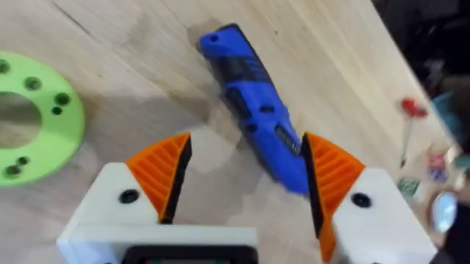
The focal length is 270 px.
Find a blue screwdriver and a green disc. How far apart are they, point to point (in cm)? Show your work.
Blue screwdriver: at (257, 121), depth ≈ 26.3 cm
Green disc: at (26, 125), depth ≈ 19.5 cm
Difference in the image plane ≈ 17.3 cm
Depth difference = 26.3 - 19.5 = 6.8 cm
Straight-line distance = √(difference in the image plane² + depth difference²) = √(17.3² + 6.8²) = 18.6 cm
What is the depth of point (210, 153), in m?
0.28
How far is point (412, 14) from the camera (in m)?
2.16
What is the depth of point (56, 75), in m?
0.19
